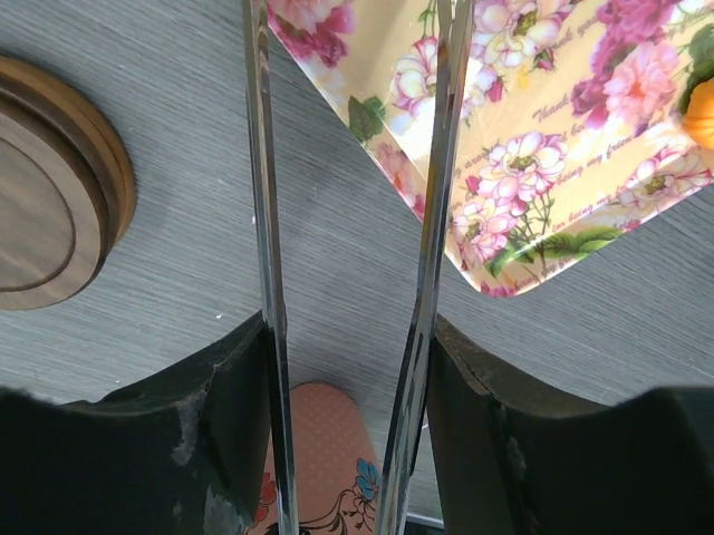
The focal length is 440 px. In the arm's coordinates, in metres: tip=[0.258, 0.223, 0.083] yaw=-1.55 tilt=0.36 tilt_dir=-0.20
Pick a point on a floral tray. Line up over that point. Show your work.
Floral tray: pixel (573, 153)
Spot straight below the gripper: (341, 232)
Gap right in the picture ≈ 0.104 m
Gap up in the picture ≈ 0.038 m
Picture right, in the arm's axes = (cos(yaw), sin(yaw)) = (cos(-1.55), sin(-1.55)) = (0.021, -1.000)
Picture up, in the arm's axes = (-sin(yaw), cos(yaw)) = (1.000, 0.021)
Move = gap right × picture right + gap up × picture up = 0.104 × (0.021, -1.000) + 0.038 × (1.000, 0.021) = (0.040, -0.103) m
Goal = tip + move = (0.258, 0.223) + (0.040, -0.103) = (0.298, 0.120) m
Length of the move = √(0.040² + (-0.103)²) = 0.110 m
Lined up to begin with (within 0.02 m)? 0.110 ≥ 0.02, so no
